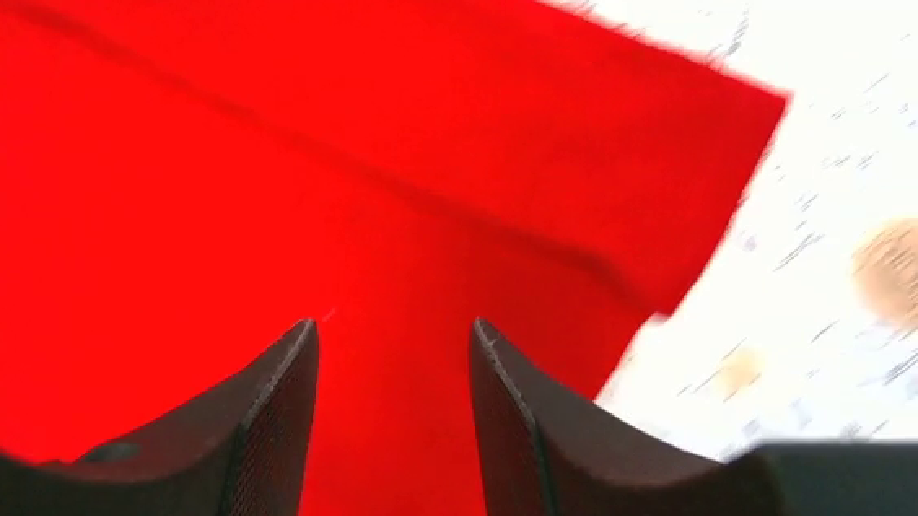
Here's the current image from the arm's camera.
Compute the distance along the gripper's forward axis from the finger tips to the red cloth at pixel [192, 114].
[1] 145 mm
[2] 217 mm
Answer:
1
Where does the red cloth sit laterally compared with the fingertips?
[1] 90 mm left
[2] 90 mm right
Answer:
1
